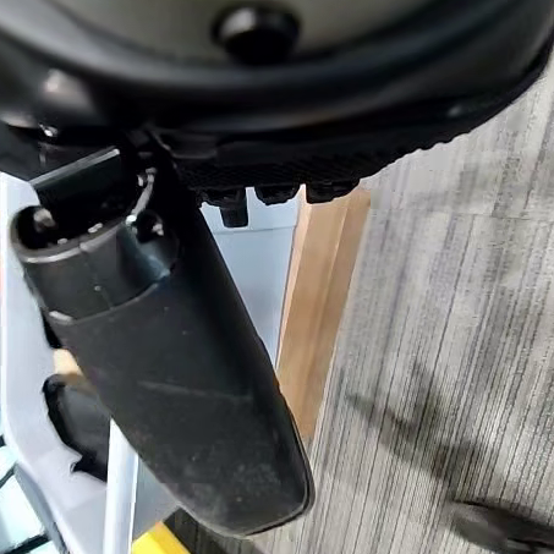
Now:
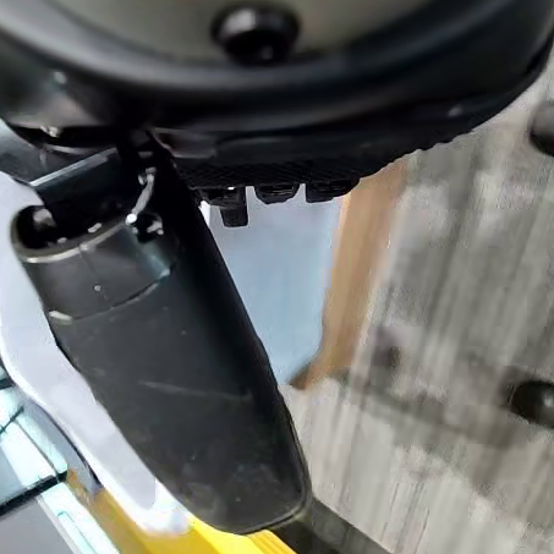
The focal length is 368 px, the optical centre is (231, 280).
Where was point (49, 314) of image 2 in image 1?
on the gripper
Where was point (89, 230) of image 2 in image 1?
on the gripper
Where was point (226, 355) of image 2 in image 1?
on the gripper
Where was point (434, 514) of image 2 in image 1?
out of view
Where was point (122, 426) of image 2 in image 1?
on the gripper
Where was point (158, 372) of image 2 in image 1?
on the gripper
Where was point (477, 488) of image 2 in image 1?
out of view
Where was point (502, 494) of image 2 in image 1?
out of view
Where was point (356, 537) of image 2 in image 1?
out of view
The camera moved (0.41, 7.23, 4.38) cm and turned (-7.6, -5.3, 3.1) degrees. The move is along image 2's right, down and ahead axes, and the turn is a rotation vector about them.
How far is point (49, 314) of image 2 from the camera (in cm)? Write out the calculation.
In image 1: it moves with the camera, so can't triangulate
Estimated depth ≈ 6.6 cm
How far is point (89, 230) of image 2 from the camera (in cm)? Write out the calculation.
In image 1: it moves with the camera, so can't triangulate
Estimated depth ≈ 6.3 cm
